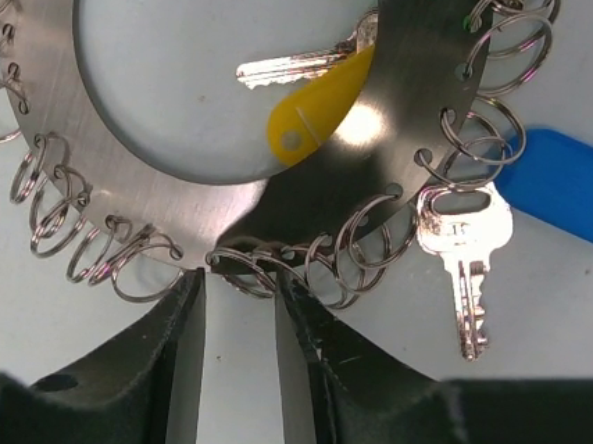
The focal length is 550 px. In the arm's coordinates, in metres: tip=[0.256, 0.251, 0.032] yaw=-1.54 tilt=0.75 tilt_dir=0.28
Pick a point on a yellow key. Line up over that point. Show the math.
Yellow key: at (310, 114)
Where the gripper would land: (251, 269)
Error right in the picture ≈ 0.017 m
Error up in the picture ≈ 0.046 m
Picture right, in the arm's axes = (cos(yaw), sin(yaw)) = (cos(-1.54), sin(-1.54)) = (0.031, -1.000)
Picture up, in the arm's axes = (-sin(yaw), cos(yaw)) = (1.000, 0.031)
Move = error right * picture right + error up * picture up = 0.017 * (0.031, -1.000) + 0.046 * (1.000, 0.031) = (0.047, -0.016) m
Target = tip + move = (0.256, 0.251) + (0.047, -0.016) = (0.303, 0.235) m
Length of the move = sqrt(0.047^2 + (-0.016)^2) = 0.050 m
Lined up already (within 0.02 m)? 0.050 >= 0.02, so no
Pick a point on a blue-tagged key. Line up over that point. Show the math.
Blue-tagged key: at (585, 190)
Where the gripper would land: (251, 269)
Error right in the picture ≈ 0.091 m
Error up in the picture ≈ 0.025 m
Picture right, in the arm's axes = (cos(yaw), sin(yaw)) = (cos(-1.54), sin(-1.54)) = (0.031, -1.000)
Picture up, in the arm's axes = (-sin(yaw), cos(yaw)) = (1.000, 0.031)
Move = error right * picture right + error up * picture up = 0.091 * (0.031, -1.000) + 0.025 * (1.000, 0.031) = (0.028, -0.090) m
Target = tip + move = (0.256, 0.251) + (0.028, -0.090) = (0.284, 0.161) m
Length of the move = sqrt(0.028^2 + (-0.090)^2) = 0.094 m
Lined up already (within 0.02 m)? 0.094 >= 0.02, so no
